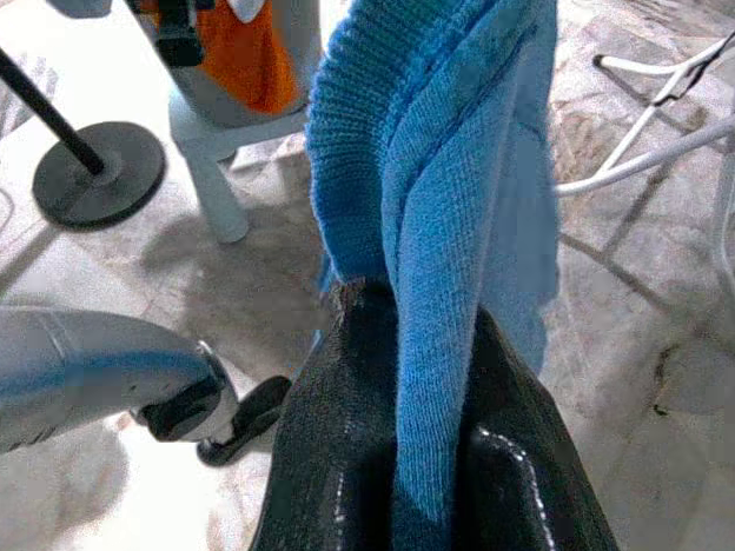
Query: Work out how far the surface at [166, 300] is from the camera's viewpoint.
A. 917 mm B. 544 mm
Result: A.
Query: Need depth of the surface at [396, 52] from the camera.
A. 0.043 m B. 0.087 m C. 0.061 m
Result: C.
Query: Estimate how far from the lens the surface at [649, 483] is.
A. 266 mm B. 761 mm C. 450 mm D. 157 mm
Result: B.
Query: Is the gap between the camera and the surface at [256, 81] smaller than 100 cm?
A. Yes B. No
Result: A.
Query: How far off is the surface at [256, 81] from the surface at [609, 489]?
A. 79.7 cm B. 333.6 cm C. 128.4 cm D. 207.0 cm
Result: A.
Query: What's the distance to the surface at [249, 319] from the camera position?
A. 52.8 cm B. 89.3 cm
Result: B.
